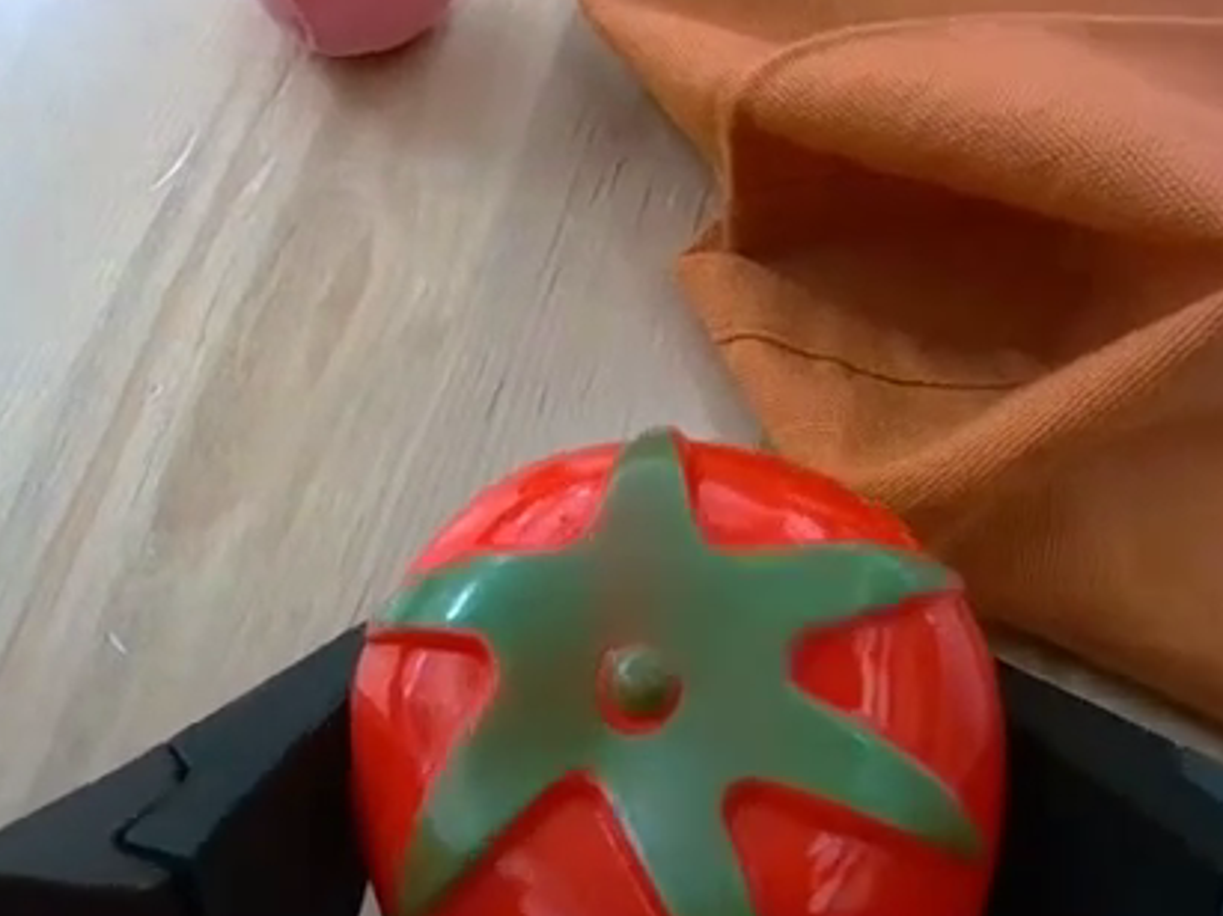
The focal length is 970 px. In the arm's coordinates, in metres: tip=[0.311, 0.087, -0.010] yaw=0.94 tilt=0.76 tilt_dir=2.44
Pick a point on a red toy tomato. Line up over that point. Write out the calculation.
Red toy tomato: pixel (673, 742)
Where the gripper would land: (660, 673)
Error right in the image ~ -0.006 m
Error up in the image ~ -0.014 m
Image right, in the arm's axes = (cos(yaw), sin(yaw)) = (cos(0.94), sin(0.94)) = (0.590, 0.808)
Image up, in the arm's axes = (-sin(yaw), cos(yaw)) = (-0.808, 0.590)
Move = error right * image right + error up * image up = -0.006 * (0.590, 0.808) + (-0.014) * (-0.808, 0.590) = (0.008, -0.013) m
Target = tip + move = (0.311, 0.087) + (0.008, -0.013) = (0.319, 0.074) m
Distance to move = sqrt(0.008**2 + (-0.013)**2) = 0.015 m
Lined up to begin with (within 0.02 m)? 0.015 < 0.02, so yes
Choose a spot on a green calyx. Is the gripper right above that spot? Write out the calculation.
Green calyx: pixel (638, 676)
Where the gripper would land: (660, 673)
Error right in the image ~ -0.008 m
Error up in the image ~ -0.010 m
Image right, in the arm's axes = (cos(yaw), sin(yaw)) = (cos(0.94), sin(0.94)) = (0.590, 0.808)
Image up, in the arm's axes = (-sin(yaw), cos(yaw)) = (-0.808, 0.590)
Move = error right * image right + error up * image up = -0.008 * (0.590, 0.808) + (-0.010) * (-0.808, 0.590) = (0.003, -0.012) m
Target = tip + move = (0.311, 0.087) + (0.003, -0.012) = (0.314, 0.075) m
Distance to move = sqrt(0.003**2 + (-0.012)**2) = 0.012 m
Lined up (within 0.02 m)? 0.012 < 0.02, so yes
